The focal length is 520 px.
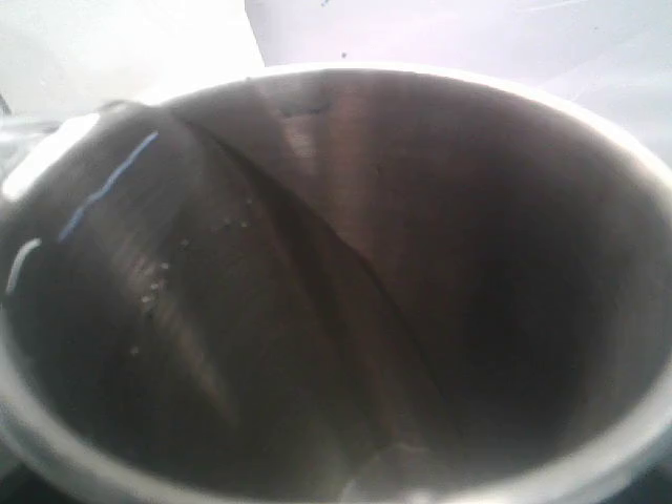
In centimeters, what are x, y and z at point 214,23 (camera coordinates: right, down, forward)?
(-14.3, -24.6, 62.4)

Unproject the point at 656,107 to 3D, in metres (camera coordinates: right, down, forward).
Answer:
(0.324, -0.122, 0.525)

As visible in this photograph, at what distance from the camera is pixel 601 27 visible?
54.8cm

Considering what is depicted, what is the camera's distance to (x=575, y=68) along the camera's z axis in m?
0.56

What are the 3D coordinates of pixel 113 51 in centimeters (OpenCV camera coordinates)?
(-18.1, -14.5, 43.0)

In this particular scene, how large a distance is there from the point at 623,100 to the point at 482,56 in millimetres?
154

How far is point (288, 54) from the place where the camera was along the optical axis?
0.70 meters

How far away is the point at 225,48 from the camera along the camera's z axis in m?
0.62

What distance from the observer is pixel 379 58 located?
0.64 metres

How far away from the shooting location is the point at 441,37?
61.3 centimetres

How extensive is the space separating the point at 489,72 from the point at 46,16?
440 millimetres

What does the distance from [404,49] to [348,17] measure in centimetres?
9.0

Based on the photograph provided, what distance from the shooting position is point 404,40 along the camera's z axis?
630 millimetres

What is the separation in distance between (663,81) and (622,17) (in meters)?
0.08

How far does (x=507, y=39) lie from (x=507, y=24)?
16 mm

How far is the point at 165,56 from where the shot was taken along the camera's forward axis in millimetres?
497

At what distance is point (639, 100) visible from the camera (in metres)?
0.53
